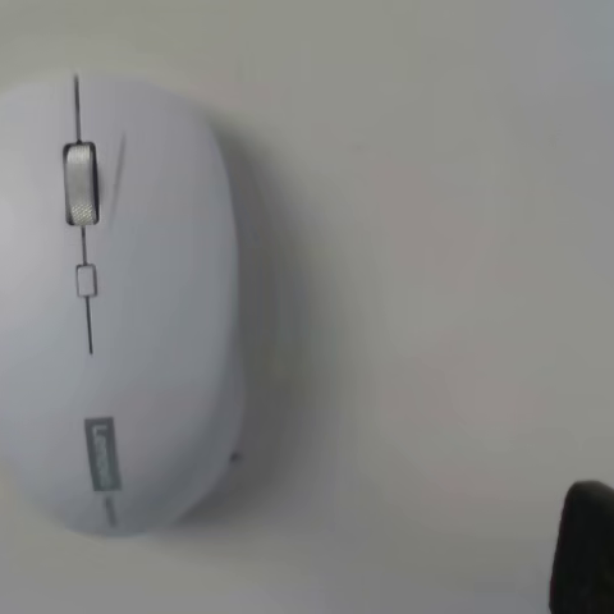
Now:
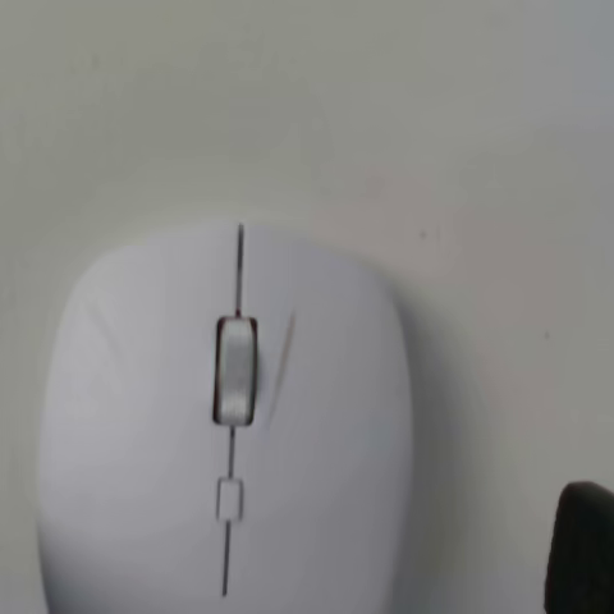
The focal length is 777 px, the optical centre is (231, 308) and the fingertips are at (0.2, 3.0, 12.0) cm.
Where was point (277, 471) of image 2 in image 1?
[121, 256]
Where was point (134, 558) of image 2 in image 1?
[20, 334]
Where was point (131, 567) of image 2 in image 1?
[18, 342]
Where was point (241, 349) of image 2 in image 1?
[82, 165]
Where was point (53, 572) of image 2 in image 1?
out of view
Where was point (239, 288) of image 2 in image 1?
[78, 122]
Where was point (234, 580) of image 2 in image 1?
[98, 342]
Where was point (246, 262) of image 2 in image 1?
[82, 102]
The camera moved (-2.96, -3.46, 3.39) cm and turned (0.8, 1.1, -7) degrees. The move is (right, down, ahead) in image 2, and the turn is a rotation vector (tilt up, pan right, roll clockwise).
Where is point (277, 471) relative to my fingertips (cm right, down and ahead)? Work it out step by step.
Same point in image 1: (121, 256)
Lens distortion: small
With the camera's turn undone = (121, 256) rotated by (-0.8, -1.1, 7) degrees = (112, 253)
Shift in y = 253 - 471 = -218 px
Pixels from centre = 253 - 308 = -55 px
Depth = (focal length * move down - pixels from centre * move ahead) / shift = (777 * (-3.46) - (-55) * 3.39) / (-218) = (-2688.42 - (-186.45)) / (-218) = -2501.97 / (-218) = 11.5 cm
Right of the camera = (x - centre x) * depth / focal length = (277 - 231) * 11.5 / 777 = 0.7 cm
Down from the camera = (y - centre y) * depth / focal length = (471 - 308) * 11.5 / 777 = 2.4 cm
Offset = (right, down, depth) - fingertips = (0.7, 2.4, 11.5) - (0.2, 3.0, 12.0) = (0.5, -0.6, -0.5) cm
Would the fingertips close on that exact spot? yes
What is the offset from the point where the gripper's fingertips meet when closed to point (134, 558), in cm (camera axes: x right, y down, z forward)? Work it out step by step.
Same point in image 1: (20, 334)
Lens distortion: small
With the camera's turn undone = (20, 334) rotated by (-0.8, -1.1, 7) degrees = (2, 318)
Shift in y = 318 - 558 = -240 px
Pixels from centre = 318 - 308 = 10 px
Depth = (focal length * move down - pixels from centre * move ahead) / shift = (777 * (-3.46) - 10 * 3.39) / (-240) = (-2688.42 - 33.9) / (-240) = -2722.32 / (-240) = 11.3 cm
Right of the camera = (x - centre x) * depth / focal length = (134 - 231) * 11.3 / 777 = -1.4 cm
Down from the camera = (y - centre y) * depth / focal length = (558 - 308) * 11.3 / 777 = 3.6 cm
Offset = (right, down, depth) - fingertips = (-1.4, 3.6, 11.3) - (0.2, 3.0, 12.0) = (-1.6, 0.6, -0.7) cm
Would the fingertips close on that exact spot? yes
